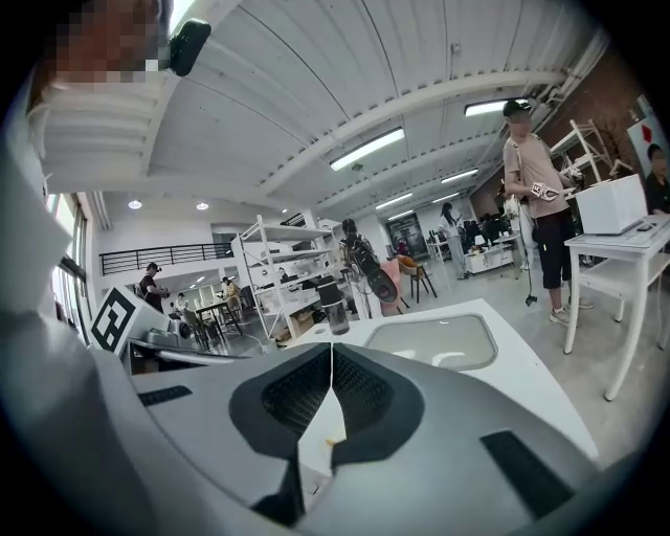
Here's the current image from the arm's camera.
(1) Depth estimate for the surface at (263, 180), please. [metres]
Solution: approximately 2.59 m
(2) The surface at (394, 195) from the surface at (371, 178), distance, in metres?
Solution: approximately 1.63 m
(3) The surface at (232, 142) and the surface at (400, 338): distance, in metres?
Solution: approximately 2.61 m
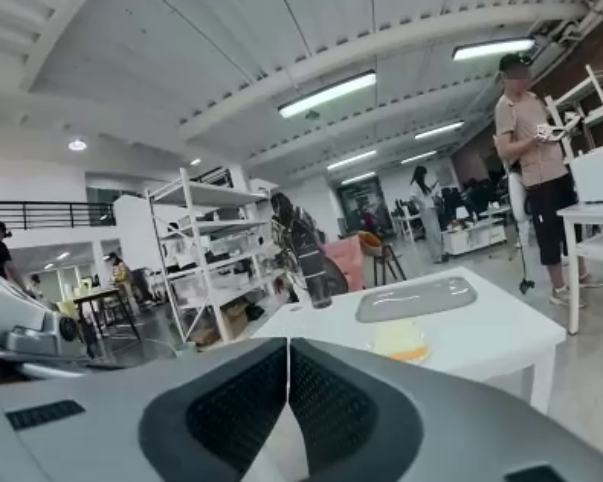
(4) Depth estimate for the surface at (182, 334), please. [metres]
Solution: approximately 2.21 m
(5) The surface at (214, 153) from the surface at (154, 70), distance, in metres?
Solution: approximately 1.92 m
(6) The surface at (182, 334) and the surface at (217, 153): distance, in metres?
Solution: approximately 2.87 m
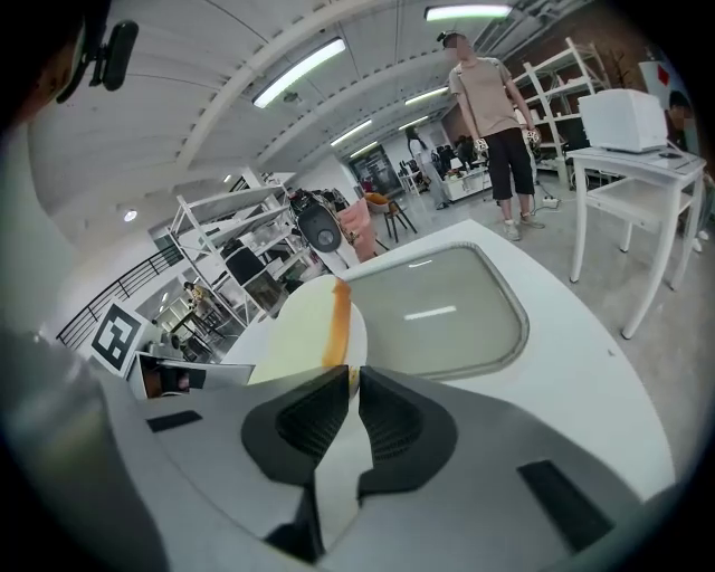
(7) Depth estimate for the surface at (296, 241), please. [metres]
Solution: approximately 3.23 m
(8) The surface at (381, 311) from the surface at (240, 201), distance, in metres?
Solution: approximately 2.88 m
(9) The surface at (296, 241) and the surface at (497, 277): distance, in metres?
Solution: approximately 3.44 m
